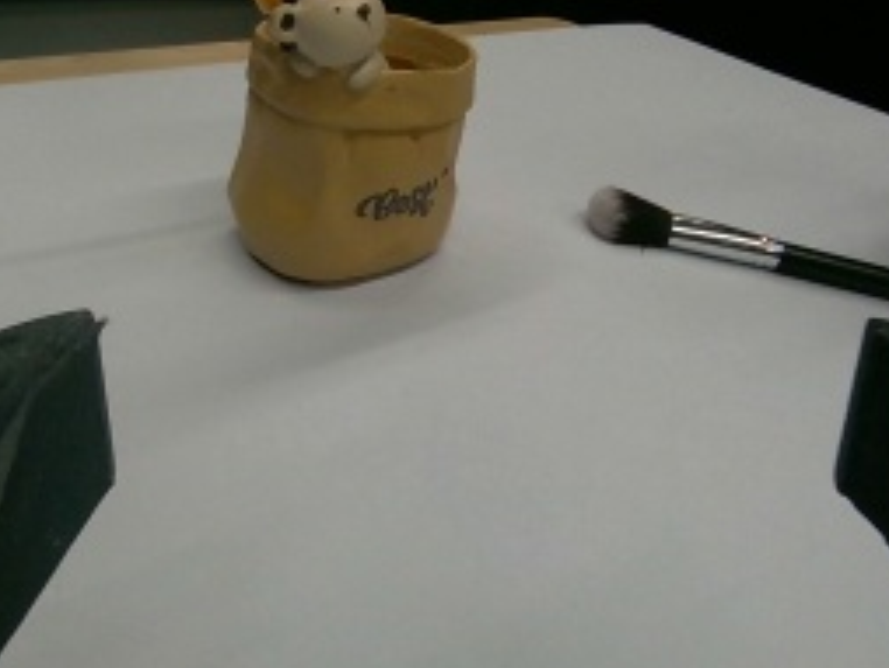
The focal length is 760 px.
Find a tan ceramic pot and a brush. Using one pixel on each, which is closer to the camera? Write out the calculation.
Tan ceramic pot: at (348, 159), depth ≈ 24.2 cm
Brush: at (628, 222), depth ≈ 31.8 cm
Comparison: 24.2 < 31.8
Closer: tan ceramic pot
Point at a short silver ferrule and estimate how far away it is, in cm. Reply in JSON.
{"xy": [698, 236], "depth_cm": 31.8}
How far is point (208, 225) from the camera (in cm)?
29.7
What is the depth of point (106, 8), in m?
1.626
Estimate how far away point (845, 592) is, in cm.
18.8
